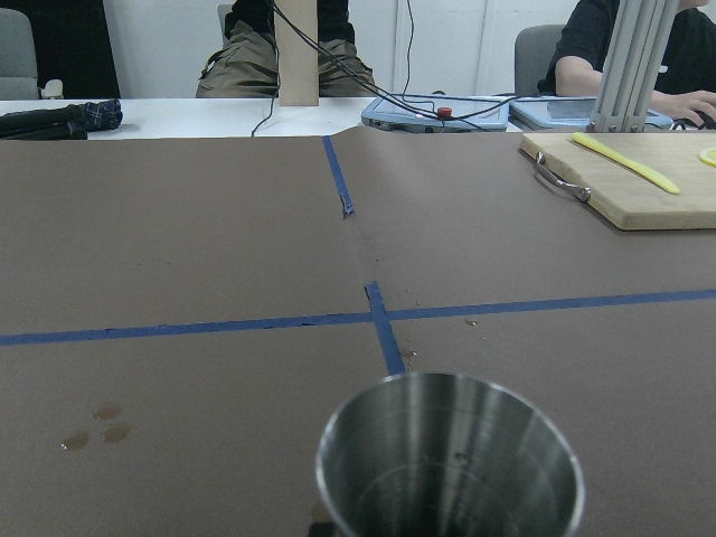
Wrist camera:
Looking through the camera, the spot at pixel [188, 210] is about 18.6 in away.
Looking through the camera, the spot at pixel [81, 307] is about 13.4 in away.
Looking through the camera, the spot at pixel [197, 250] is about 16.1 in away.
Looking through the camera, the spot at pixel [491, 114] is about 42.6 in away.
Looking through the camera, the spot at pixel [269, 487] is about 8.9 in away.
Looking through the camera, the spot at pixel [450, 17] is about 95.0 in away.
Along the camera's viewing axis, the spot at pixel [191, 228] is 17.4 in out.
